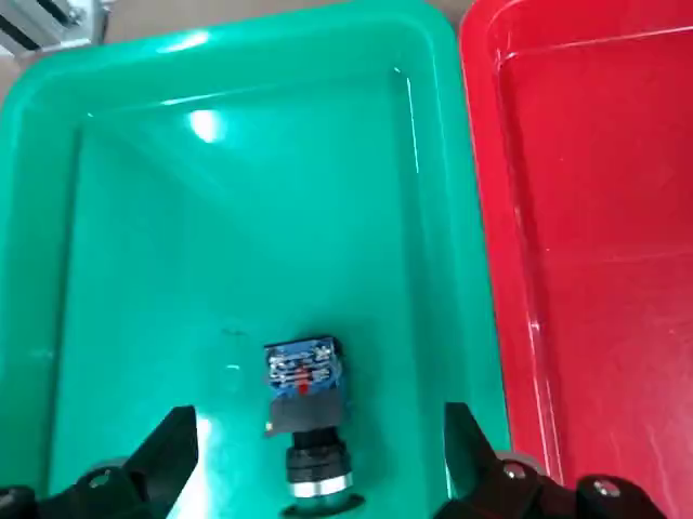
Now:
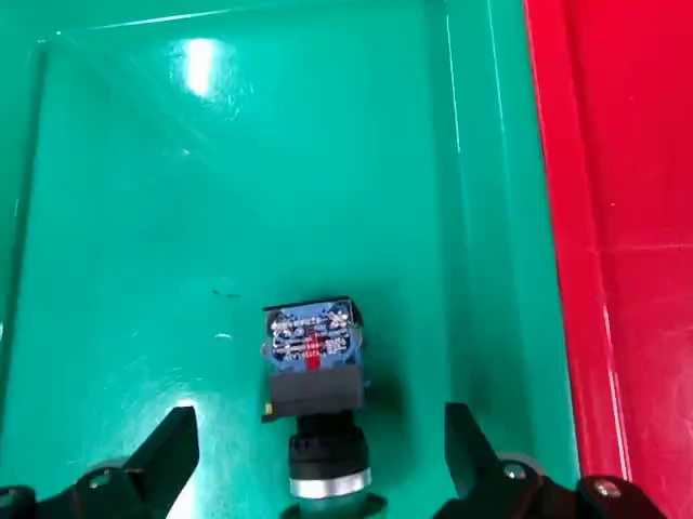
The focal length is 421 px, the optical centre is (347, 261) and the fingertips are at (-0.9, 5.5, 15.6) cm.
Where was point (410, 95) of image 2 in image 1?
[380, 158]
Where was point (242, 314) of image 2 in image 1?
[247, 348]
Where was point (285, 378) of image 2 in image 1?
[281, 402]
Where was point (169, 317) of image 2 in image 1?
[187, 352]
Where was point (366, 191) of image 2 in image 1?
[345, 242]
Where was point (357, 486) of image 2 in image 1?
[341, 486]
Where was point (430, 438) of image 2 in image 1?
[402, 448]
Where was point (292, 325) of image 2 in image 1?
[286, 359]
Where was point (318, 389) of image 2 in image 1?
[308, 410]
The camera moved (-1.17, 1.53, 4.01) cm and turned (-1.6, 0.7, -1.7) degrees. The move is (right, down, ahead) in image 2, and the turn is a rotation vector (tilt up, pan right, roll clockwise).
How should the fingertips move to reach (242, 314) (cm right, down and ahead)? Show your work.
In image 1: (247, 348)
Lens distortion: small
With the camera's turn undone = (247, 348) rotated by (1.6, -0.7, 1.7) degrees = (240, 333)
Parallax in y = 333 - 314 = 19 px
Pixels from centre = 333 - 261 = 72 px
Depth = (focal length × move down - pixels from centre × move ahead) / parallax = (421 × 1.53 - 72 × 4.01) / 19 = (644.13 - 288.72) / 19 = 355.41 / 19 = 18.7 cm
Right of the camera = (x - centre x) × depth / focal length = (242 - 347) × 18.7 / 421 = -4.7 cm
Down from the camera = (y - centre y) × depth / focal length = (314 - 261) × 18.7 / 421 = 2.4 cm
Offset = (right, down, depth) - fingertips = (-4.7, 2.4, 18.7) - (-0.9, 5.5, 15.6) = (-3.8, -3.1, 3.1) cm
Would the fingertips close on that exact spot? no
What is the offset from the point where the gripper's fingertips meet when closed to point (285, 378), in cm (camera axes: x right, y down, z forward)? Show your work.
In image 1: (281, 402)
Lens distortion: small
With the camera's turn undone = (281, 402) rotated by (1.6, -0.7, 1.7) degrees = (272, 387)
Parallax in x = 272 - 285 = -13 px
Pixels from centre = 272 - 347 = -75 px
Depth = (focal length × move right - pixels from centre × move ahead) / parallax = (421 × (-1.17) - (-75) × 4.01) / (-13) = (-492.57 - (-300.75)) / (-13) = -191.82 / (-13) = 14.8 cm
Right of the camera = (x - centre x) × depth / focal length = (285 - 347) × 14.8 / 421 = -2.2 cm
Down from the camera = (y - centre y) × depth / focal length = (378 - 261) × 14.8 / 421 = 4.1 cm
Offset = (right, down, depth) - fingertips = (-2.2, 4.1, 14.8) - (-0.9, 5.5, 15.6) = (-1.3, -1.4, -0.8) cm
Would the fingertips close on that exact spot? maybe
